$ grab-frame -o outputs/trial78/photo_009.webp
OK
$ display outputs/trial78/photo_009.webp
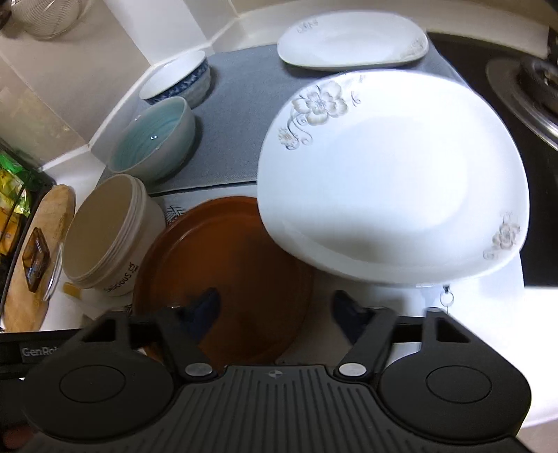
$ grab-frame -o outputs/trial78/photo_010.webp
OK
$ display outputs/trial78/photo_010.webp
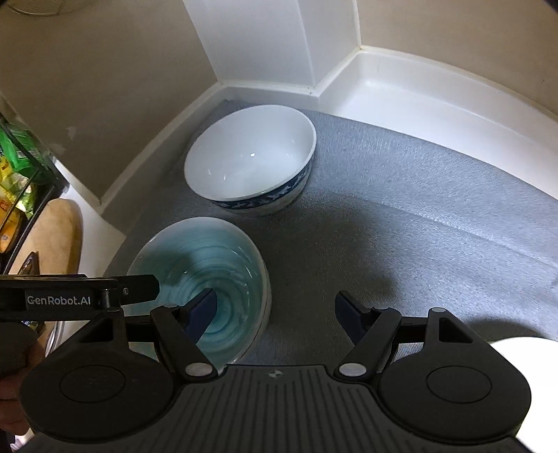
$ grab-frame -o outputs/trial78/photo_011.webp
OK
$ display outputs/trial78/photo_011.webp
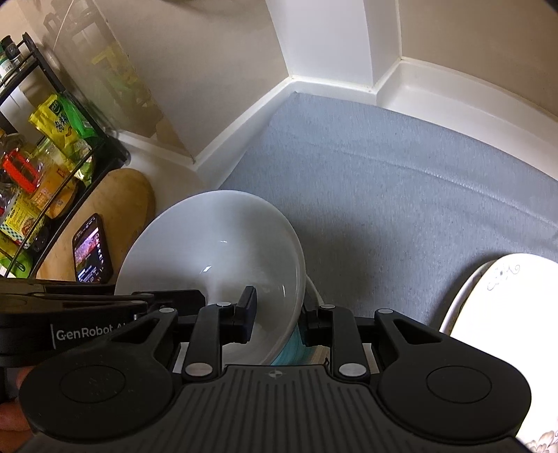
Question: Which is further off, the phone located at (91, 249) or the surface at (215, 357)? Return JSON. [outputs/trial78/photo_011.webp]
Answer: {"result": "phone located at (91, 249)"}

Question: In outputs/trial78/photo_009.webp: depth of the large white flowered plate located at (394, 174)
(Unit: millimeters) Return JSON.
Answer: {"result_mm": 187}

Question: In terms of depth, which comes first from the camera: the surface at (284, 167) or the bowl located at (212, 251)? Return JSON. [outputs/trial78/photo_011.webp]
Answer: {"result": "bowl located at (212, 251)"}

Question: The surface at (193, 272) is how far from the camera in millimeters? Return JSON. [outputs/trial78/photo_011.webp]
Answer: {"result_mm": 166}

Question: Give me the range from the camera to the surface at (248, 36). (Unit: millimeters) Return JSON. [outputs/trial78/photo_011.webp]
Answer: {"result_mm": 253}

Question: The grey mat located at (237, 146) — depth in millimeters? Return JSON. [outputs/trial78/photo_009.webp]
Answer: {"result_mm": 258}

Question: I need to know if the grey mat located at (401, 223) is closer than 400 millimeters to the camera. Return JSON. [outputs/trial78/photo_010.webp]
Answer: {"result": true}

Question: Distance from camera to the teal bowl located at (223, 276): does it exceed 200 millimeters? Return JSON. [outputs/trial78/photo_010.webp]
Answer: {"result": false}

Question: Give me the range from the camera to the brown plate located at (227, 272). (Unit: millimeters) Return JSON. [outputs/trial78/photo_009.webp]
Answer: {"result_mm": 201}

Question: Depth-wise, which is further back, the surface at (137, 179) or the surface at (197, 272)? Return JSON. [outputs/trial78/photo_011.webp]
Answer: {"result": "surface at (137, 179)"}

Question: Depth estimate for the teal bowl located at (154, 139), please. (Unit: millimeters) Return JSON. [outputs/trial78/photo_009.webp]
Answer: {"result_mm": 296}

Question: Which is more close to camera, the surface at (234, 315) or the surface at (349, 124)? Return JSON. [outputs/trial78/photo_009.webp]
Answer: {"result": "surface at (234, 315)"}

